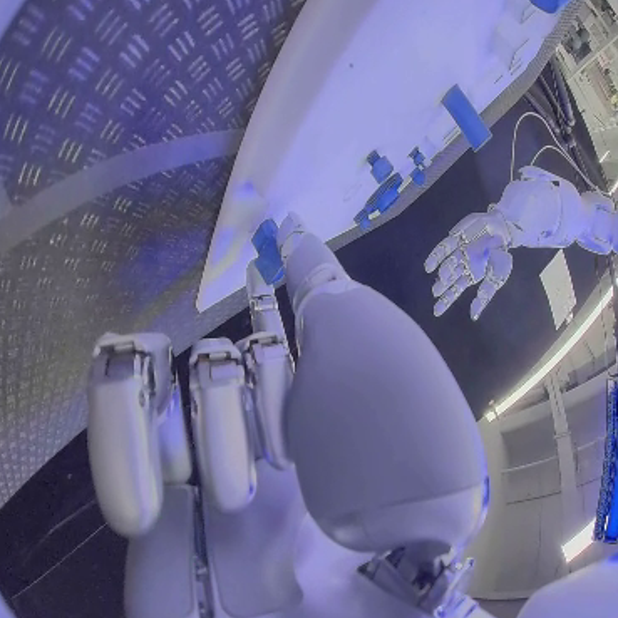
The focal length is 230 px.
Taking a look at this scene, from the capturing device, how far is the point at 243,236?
13.4cm

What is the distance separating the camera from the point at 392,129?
116 mm

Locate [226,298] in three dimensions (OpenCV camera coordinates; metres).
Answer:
(-0.080, -0.008, 0.213)

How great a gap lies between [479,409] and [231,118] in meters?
1.504

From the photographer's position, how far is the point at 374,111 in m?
0.088

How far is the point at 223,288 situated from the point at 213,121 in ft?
0.409

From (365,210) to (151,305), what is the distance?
0.865 feet

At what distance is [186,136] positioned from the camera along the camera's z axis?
63 millimetres

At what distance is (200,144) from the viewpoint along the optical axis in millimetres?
70

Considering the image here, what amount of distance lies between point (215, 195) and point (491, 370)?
1.395 metres

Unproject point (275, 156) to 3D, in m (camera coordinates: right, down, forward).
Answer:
(-0.014, -0.048, 0.082)

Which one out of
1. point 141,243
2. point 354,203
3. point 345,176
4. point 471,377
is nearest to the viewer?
point 141,243

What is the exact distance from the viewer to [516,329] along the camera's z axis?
0.876 meters

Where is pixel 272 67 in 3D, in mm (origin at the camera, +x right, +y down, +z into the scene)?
(-14, -68, 62)

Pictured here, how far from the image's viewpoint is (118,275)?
8.3cm

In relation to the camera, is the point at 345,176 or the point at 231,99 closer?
the point at 231,99

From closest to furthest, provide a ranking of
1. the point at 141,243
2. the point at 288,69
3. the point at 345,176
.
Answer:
1. the point at 288,69
2. the point at 141,243
3. the point at 345,176

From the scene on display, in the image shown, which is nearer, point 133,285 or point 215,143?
point 215,143

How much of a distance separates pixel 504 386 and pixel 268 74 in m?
1.510

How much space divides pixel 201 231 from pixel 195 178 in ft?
0.108

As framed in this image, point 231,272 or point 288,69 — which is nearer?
point 288,69

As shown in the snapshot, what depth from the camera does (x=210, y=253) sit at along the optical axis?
12.5cm

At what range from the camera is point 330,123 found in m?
0.079
